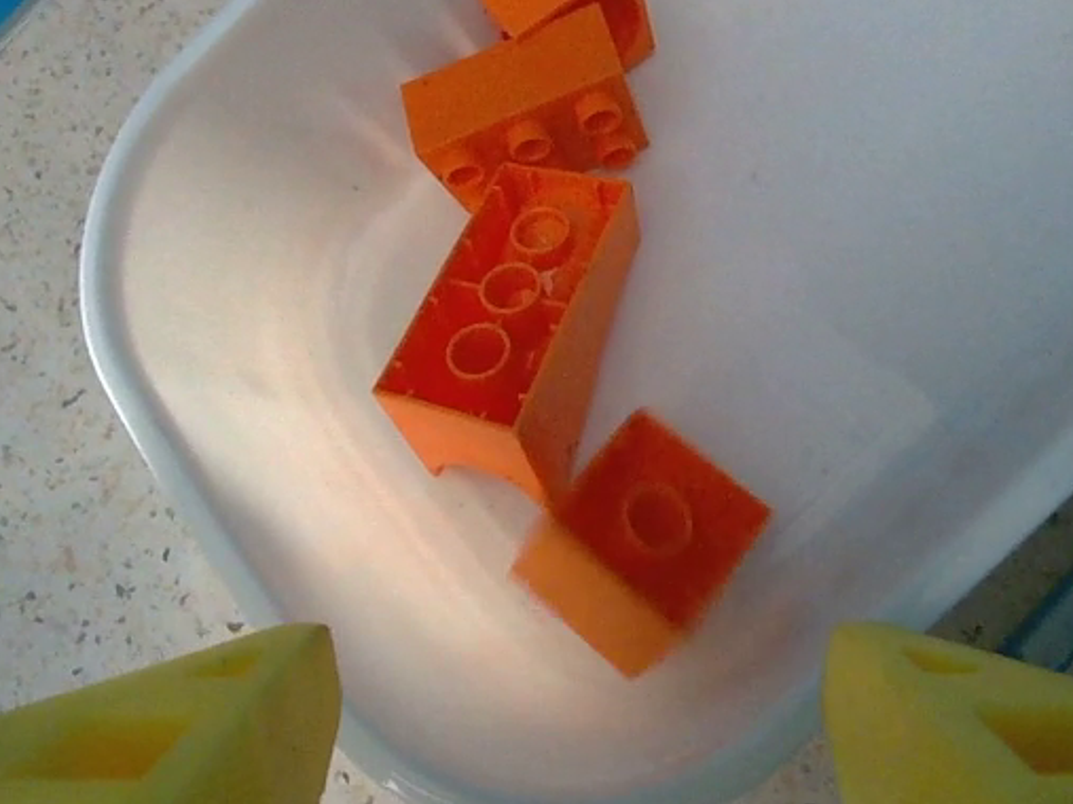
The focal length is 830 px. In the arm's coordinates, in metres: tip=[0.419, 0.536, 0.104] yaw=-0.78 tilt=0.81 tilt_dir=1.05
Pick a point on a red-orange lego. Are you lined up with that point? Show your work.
Red-orange lego: pixel (642, 538)
Where the gripper would land if it went straight down: (663, 649)
Gap right in the image ≈ -0.003 m
Gap up in the image ≈ 0.019 m
Image right, in the arm's axes = (cos(yaw), sin(yaw)) = (cos(-0.78), sin(-0.78)) = (0.711, -0.703)
Image up, in the arm's axes = (-sin(yaw), cos(yaw)) = (0.703, 0.711)
Move = gap right × image right + gap up × image up = -0.003 × (0.711, -0.703) + 0.019 × (0.703, 0.711) = (0.011, 0.016) m
Target = tip + move = (0.419, 0.536) + (0.011, 0.016) = (0.430, 0.552) m
Length of the move = √(0.011² + 0.016²) = 0.019 m
Lined up (within 0.02 m)? 0.019 < 0.02, so yes
